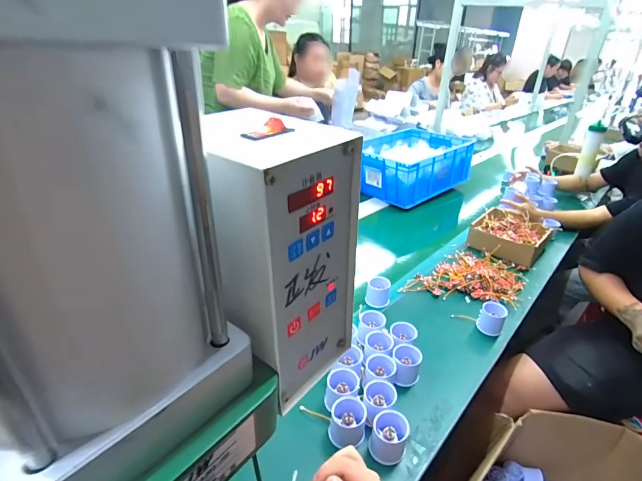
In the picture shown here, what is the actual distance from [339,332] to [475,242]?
842 millimetres

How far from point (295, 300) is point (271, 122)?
110mm

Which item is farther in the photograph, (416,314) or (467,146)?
(467,146)

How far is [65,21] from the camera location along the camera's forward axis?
109mm

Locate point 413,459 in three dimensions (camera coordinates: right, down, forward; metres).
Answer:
(0.138, 0.324, 0.533)

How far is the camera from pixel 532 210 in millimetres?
1133

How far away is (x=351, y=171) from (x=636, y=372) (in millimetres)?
957

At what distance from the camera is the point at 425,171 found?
1.274 m

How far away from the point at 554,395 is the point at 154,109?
1.083 meters

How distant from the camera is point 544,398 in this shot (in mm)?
897

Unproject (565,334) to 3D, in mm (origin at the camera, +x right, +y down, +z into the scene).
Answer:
(650, 251, 917)

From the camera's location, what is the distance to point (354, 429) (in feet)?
1.792

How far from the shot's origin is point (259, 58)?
1399mm

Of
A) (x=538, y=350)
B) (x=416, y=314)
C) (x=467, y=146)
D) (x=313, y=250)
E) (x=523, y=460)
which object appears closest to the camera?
(x=313, y=250)

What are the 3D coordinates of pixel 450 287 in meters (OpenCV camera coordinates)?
(0.318, 0.114, 0.875)

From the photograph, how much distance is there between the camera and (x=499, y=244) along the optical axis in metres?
0.971

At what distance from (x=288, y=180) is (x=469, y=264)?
83.3 centimetres

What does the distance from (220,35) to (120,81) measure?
4.0cm

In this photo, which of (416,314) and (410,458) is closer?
(410,458)

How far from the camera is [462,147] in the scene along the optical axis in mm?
1353

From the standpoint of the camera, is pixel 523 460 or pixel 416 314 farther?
pixel 523 460

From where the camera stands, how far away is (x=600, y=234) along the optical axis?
0.912 metres

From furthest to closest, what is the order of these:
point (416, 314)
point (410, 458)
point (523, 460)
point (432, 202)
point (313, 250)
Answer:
point (432, 202)
point (523, 460)
point (416, 314)
point (410, 458)
point (313, 250)
